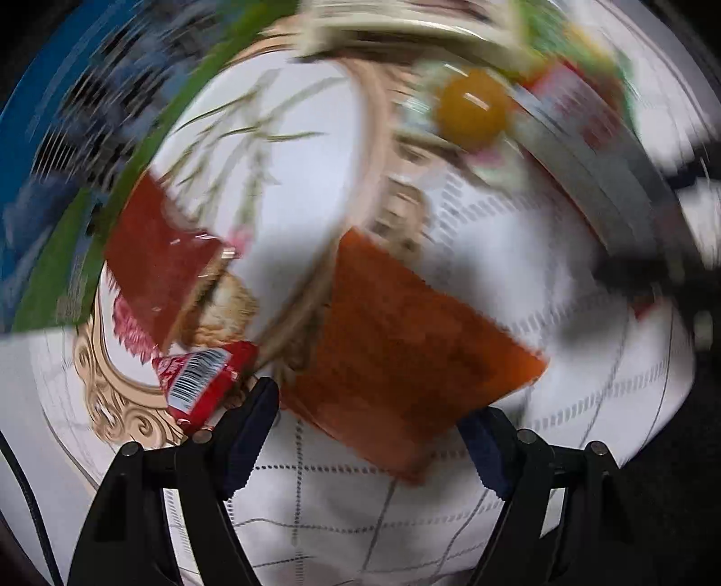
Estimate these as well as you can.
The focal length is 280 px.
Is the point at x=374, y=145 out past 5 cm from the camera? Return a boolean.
true

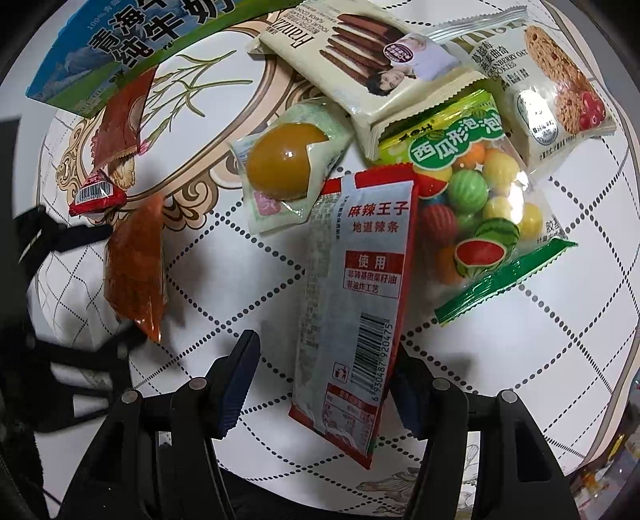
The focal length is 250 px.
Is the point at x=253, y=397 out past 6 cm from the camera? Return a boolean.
true

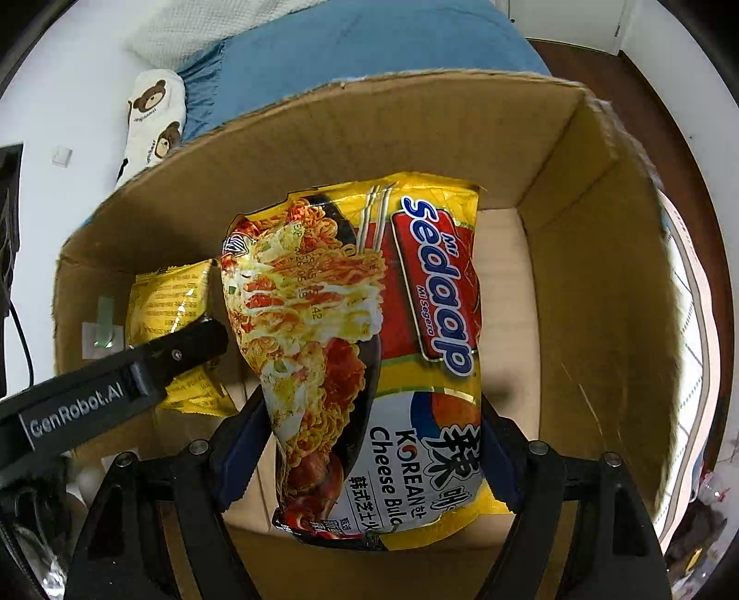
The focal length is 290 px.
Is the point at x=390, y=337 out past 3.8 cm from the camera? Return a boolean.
true

